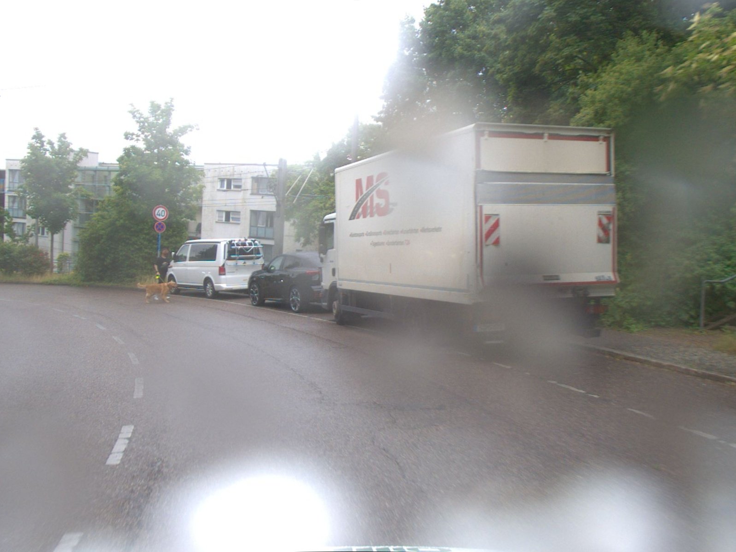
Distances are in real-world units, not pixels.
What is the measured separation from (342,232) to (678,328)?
7026 millimetres

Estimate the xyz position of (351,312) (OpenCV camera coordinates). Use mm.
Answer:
(-368, 779, 16736)

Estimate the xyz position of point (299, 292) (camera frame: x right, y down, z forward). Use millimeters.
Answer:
(-1833, 419, 19742)

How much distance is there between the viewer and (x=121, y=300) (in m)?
26.3

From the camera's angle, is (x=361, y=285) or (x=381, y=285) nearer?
(x=381, y=285)

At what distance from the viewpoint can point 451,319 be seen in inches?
511

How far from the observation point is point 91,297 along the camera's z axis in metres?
27.5

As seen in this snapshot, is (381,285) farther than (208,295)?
No

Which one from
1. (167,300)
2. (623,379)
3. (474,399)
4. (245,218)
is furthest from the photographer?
(245,218)

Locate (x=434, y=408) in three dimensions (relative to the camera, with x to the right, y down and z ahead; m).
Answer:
(0.71, 1.34, 7.90)

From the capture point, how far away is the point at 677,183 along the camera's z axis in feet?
53.6

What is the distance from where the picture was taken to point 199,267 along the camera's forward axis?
26.0 meters

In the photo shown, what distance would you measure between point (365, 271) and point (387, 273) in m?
1.12

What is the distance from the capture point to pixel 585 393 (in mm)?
8567

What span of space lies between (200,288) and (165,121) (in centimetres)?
771

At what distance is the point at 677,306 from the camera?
579 inches

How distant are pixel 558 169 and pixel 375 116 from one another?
104 ft

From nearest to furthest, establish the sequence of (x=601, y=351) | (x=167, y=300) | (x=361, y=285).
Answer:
(x=601, y=351)
(x=361, y=285)
(x=167, y=300)

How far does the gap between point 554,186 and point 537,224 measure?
2.33 ft

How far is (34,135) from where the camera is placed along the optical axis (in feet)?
116

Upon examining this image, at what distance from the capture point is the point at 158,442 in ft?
21.2

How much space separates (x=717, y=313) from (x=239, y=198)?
53.5 metres

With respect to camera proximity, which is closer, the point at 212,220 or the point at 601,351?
the point at 601,351
